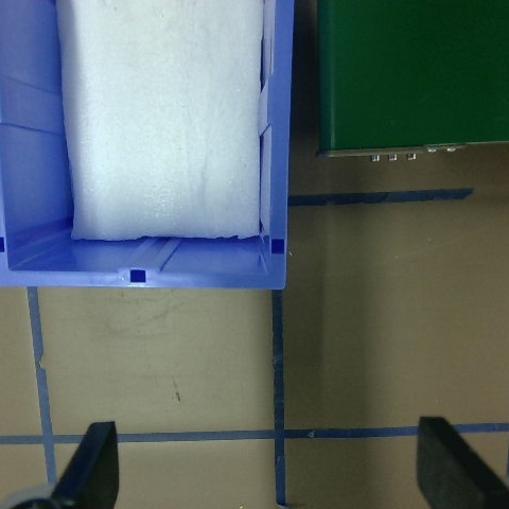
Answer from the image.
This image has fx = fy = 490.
Q1. How far is the fingertip position from the blue bin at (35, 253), in mm?
A1. 271 mm.

Q2. How far is the fingertip position from the white foam, in mm?
A2. 335 mm.

